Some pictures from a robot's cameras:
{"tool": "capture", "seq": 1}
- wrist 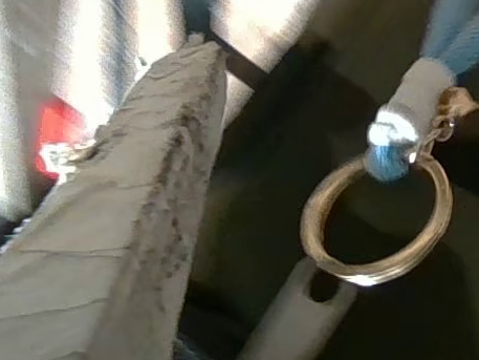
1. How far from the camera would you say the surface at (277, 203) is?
The surface at (277, 203) sits about 5.7 inches away.
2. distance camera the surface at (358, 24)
Around 6.6 inches.
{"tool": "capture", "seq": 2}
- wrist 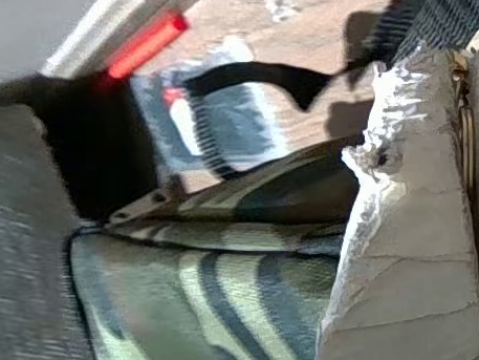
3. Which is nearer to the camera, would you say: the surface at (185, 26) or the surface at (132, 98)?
The surface at (185, 26) is closer.
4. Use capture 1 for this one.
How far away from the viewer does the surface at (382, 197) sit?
It's 5.6 inches away.
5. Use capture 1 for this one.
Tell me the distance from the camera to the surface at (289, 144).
That's 6.0 inches.
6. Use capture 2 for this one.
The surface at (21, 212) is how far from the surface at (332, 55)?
That's roughly 13.1 inches.
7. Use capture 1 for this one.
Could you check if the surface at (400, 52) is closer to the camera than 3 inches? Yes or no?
no
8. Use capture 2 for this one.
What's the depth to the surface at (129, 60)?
Roughly 25.4 inches.
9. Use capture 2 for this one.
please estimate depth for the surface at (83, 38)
Around 22.2 inches.
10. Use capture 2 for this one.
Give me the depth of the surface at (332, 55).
The depth is 15.8 inches.
